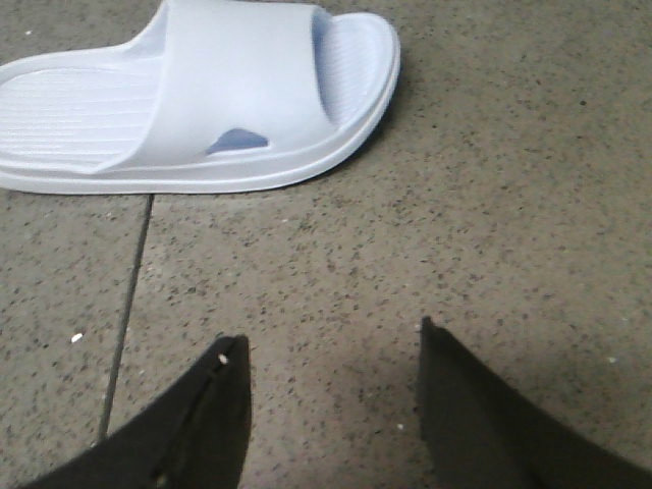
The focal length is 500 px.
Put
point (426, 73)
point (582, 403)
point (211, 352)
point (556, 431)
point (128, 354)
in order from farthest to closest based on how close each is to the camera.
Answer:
point (426, 73), point (128, 354), point (582, 403), point (211, 352), point (556, 431)

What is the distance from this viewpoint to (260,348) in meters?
0.230

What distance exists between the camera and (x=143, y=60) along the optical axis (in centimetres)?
28.7

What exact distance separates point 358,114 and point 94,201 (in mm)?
150

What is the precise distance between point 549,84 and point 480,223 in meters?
0.102

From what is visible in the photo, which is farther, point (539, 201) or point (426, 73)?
point (426, 73)

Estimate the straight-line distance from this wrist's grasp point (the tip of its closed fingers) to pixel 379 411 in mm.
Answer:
109

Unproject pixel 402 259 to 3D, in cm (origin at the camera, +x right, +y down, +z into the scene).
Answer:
(3.9, 1.3, 24.5)

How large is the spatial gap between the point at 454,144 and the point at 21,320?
0.779 feet

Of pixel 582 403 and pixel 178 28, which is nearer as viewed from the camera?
pixel 582 403

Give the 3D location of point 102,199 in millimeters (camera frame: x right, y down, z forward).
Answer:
(-120, -18, 274)

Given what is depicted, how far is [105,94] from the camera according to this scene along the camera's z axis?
0.913ft

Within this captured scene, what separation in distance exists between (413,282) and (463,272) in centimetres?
2.4

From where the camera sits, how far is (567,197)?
0.833 feet

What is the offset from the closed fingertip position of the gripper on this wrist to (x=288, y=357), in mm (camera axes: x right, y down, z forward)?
(-18, 24, 111)

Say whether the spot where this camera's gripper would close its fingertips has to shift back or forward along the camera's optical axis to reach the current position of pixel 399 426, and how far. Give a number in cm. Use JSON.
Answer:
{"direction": "forward", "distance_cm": 9.4}

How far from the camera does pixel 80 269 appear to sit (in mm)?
255

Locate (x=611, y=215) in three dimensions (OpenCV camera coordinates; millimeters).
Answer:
(141, -8, 247)

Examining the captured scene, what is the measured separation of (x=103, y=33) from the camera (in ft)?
1.101

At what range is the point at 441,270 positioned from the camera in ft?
0.790

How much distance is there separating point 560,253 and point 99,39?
0.308 meters

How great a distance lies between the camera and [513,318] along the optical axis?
0.747ft

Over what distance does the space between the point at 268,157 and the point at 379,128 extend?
7.0cm

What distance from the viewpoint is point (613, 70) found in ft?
0.948

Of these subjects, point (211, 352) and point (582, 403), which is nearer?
point (211, 352)

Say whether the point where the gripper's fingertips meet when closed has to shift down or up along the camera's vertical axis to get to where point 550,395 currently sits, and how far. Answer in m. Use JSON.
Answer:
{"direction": "down", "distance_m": 0.036}

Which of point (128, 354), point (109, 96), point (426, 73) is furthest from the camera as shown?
point (426, 73)
